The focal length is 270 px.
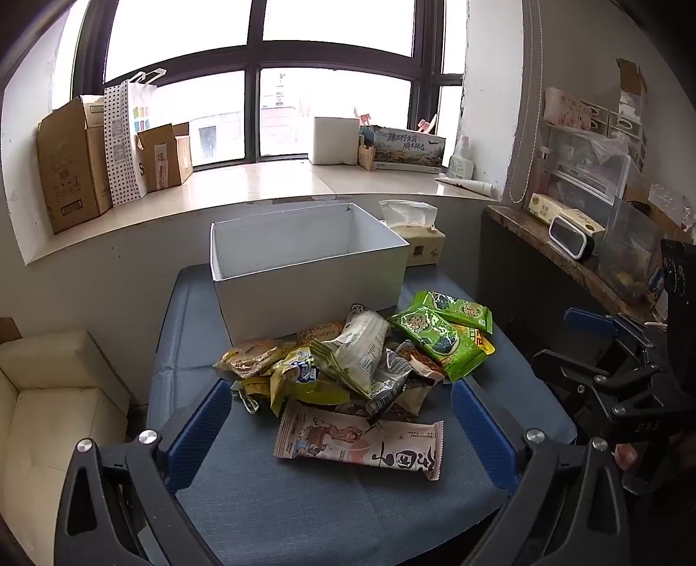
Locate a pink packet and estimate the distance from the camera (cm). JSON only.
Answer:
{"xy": [361, 440], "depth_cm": 25.6}

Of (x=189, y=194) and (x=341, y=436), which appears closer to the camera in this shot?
(x=341, y=436)

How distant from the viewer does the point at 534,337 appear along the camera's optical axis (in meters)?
1.145

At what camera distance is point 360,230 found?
1.736 ft

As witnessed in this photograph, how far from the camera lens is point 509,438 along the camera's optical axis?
0.066 metres

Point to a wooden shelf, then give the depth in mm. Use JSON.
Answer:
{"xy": [566, 261], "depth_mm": 467}

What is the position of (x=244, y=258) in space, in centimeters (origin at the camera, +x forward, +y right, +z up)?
(50.4, -19.8, 8.6)

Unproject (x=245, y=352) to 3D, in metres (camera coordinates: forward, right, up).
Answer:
(0.320, -0.125, -0.064)

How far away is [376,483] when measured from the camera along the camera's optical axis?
23.6 cm

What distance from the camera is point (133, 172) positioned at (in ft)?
1.781

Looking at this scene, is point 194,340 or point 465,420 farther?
point 194,340

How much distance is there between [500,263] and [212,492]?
1.060 meters

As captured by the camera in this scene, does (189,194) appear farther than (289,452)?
Yes

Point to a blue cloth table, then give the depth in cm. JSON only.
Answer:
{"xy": [305, 514], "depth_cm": 20.4}

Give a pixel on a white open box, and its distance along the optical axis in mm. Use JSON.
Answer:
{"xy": [305, 266], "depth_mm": 339}

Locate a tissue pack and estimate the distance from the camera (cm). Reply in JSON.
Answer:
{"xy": [418, 240], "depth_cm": 53.9}

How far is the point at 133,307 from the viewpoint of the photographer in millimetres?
543

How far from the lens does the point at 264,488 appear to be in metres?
0.221

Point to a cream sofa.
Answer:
(48,414)

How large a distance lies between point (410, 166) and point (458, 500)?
983mm

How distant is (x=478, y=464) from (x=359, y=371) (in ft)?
0.632

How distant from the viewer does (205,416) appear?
8.2 cm

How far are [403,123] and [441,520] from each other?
135.2 cm
